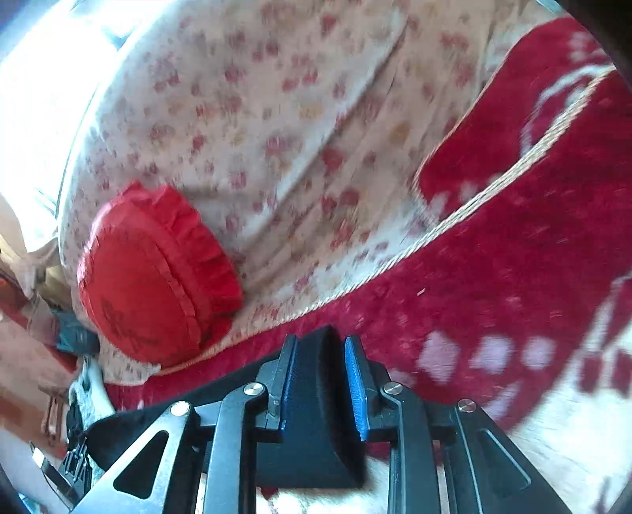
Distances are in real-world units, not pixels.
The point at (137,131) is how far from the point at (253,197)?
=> 10.5 inches.
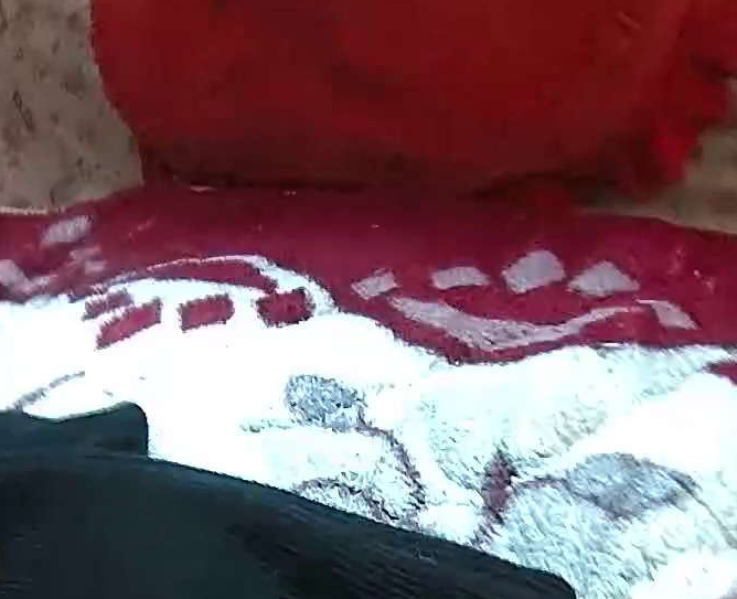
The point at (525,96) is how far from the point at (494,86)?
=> 0.6 inches.
